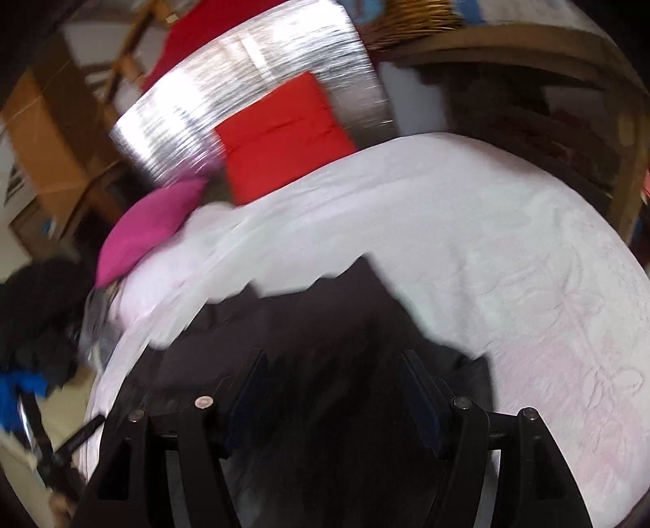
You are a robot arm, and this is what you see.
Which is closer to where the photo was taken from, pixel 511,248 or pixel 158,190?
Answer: pixel 511,248
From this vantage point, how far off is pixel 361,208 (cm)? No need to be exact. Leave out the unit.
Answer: 36
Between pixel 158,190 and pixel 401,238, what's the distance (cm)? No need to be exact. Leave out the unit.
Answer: 77
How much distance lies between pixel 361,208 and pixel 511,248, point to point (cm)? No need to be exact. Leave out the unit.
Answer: 22
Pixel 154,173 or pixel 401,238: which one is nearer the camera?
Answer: pixel 401,238
